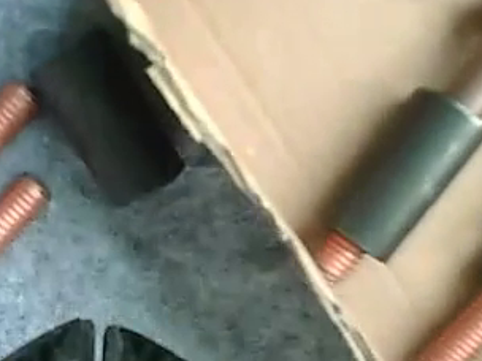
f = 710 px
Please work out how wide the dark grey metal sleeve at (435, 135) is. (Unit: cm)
1.5
